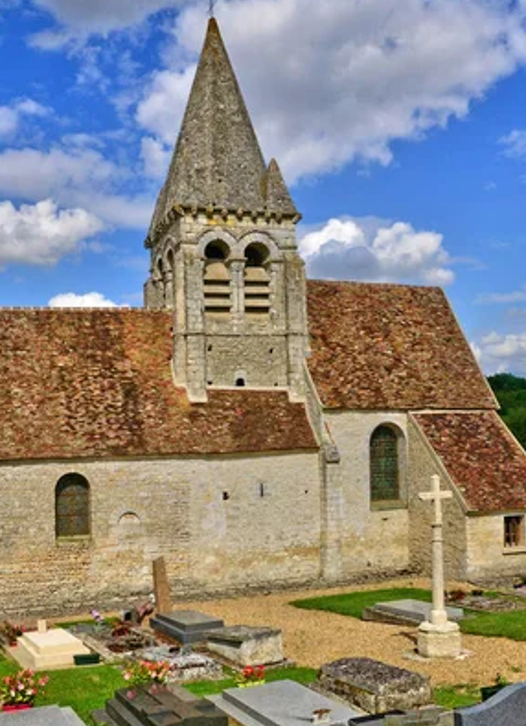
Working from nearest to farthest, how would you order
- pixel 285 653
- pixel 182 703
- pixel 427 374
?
pixel 182 703 < pixel 285 653 < pixel 427 374

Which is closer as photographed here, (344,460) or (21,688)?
(21,688)

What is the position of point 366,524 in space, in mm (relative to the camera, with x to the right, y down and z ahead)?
(3258, 5095, 26642)

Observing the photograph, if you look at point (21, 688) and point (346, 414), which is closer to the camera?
point (21, 688)

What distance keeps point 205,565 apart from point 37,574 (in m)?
4.76

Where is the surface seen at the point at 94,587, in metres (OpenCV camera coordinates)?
(-4.61, 6.13, 22.75)

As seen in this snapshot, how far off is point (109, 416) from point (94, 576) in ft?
14.6

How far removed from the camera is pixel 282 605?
2339 centimetres

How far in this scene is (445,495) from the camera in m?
19.2

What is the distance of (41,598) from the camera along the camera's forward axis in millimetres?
22121

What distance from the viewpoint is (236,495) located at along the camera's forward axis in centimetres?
2465

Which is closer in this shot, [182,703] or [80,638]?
[182,703]

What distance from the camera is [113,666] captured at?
17.1 meters

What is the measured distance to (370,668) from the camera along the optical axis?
14.4 m

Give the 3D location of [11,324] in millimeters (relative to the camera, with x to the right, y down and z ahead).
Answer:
(-7636, -1174, 25052)

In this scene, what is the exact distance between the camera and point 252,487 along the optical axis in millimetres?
24880

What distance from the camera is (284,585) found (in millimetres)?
25119

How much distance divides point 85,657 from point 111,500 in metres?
6.17

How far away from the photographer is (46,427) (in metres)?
22.8

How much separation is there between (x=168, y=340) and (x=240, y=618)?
9.20 m

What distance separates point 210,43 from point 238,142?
387 cm

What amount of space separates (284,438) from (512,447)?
26.7 feet

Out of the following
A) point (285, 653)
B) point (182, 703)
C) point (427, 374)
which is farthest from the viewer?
point (427, 374)
